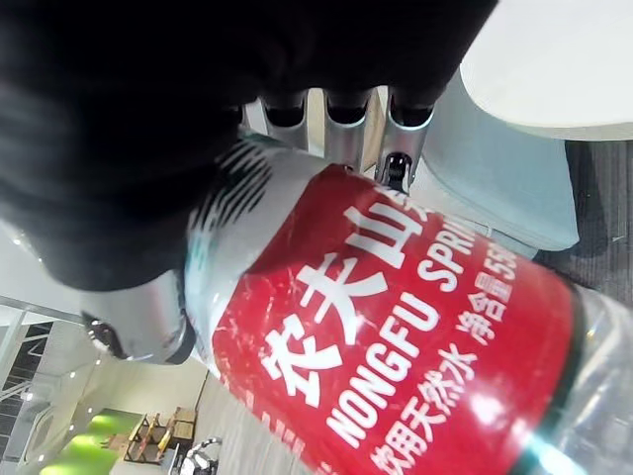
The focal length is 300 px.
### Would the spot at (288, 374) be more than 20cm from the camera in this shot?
nope

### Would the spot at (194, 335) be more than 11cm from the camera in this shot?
nope

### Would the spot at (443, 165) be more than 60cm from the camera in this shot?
nope

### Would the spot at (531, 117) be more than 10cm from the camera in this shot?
yep

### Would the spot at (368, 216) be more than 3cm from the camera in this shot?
yep

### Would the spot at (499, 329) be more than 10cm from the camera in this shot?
nope

